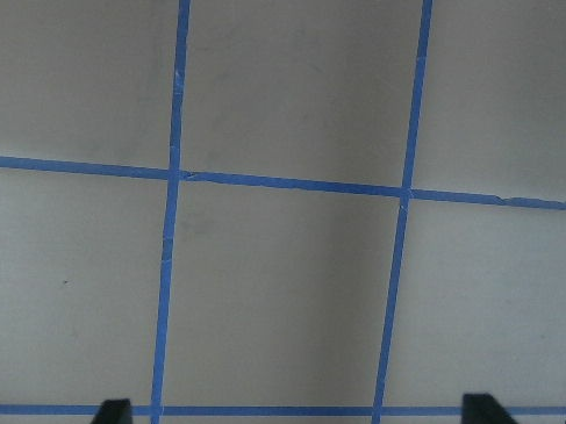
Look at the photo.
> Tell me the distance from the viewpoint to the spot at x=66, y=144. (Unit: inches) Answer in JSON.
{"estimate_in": 19.0}
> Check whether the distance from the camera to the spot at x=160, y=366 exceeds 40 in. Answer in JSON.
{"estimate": false}
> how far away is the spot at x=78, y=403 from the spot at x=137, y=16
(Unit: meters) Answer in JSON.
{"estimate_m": 0.371}
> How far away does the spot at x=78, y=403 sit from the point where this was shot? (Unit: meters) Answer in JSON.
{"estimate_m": 0.516}
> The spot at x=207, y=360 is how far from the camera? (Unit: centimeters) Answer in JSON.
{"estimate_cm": 53.8}
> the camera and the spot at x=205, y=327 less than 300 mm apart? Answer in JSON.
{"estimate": false}
